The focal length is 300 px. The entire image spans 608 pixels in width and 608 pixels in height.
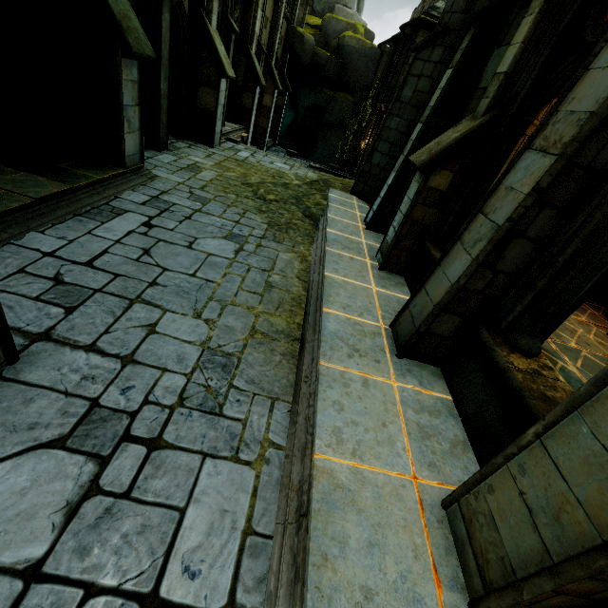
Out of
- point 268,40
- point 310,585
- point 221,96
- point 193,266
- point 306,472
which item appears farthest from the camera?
point 268,40

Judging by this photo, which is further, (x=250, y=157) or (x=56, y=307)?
(x=250, y=157)

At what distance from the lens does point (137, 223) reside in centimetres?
552

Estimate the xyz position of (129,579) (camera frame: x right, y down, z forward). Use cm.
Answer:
(-110, 174, 193)

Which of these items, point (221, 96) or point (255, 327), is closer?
point (255, 327)

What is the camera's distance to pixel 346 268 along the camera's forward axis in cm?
582

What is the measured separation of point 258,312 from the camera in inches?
176

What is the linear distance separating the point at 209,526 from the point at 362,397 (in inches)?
71.4

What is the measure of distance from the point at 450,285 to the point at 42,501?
13.5 ft

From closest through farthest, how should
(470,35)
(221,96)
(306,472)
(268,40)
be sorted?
(306,472) < (470,35) < (221,96) < (268,40)

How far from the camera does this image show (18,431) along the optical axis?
7.85 ft

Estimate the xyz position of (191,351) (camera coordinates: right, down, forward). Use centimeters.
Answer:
(-130, 55, 351)

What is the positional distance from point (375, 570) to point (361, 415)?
1236mm

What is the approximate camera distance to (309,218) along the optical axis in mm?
8430

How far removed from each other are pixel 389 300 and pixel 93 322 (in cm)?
430

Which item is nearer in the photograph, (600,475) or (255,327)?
(600,475)

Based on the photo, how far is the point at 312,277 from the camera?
18.7 feet

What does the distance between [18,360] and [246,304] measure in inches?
99.6

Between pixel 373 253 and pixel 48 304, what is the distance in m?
5.76

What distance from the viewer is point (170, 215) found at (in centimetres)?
617

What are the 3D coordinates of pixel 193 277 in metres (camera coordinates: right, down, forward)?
(-1.71, -0.40, 4.69)

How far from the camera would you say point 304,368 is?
3.71 metres

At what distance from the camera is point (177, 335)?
3.66m
